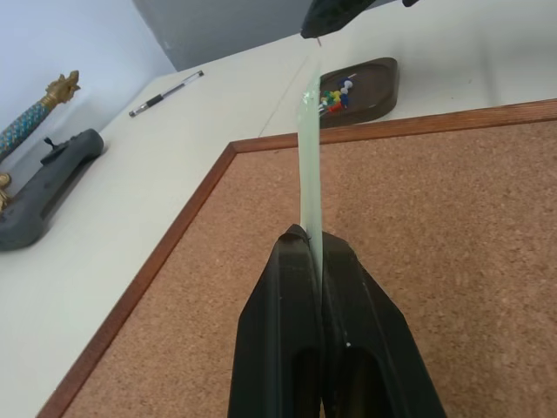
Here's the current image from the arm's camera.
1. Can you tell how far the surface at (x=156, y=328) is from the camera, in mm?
206 millimeters
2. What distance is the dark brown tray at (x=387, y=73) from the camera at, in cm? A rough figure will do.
30 centimeters
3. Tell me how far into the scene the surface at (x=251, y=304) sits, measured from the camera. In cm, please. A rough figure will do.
7 centimeters
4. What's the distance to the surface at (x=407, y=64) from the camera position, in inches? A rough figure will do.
13 inches
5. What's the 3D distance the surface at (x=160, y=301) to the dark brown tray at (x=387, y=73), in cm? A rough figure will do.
26 centimeters
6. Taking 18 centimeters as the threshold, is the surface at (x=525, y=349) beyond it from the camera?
no
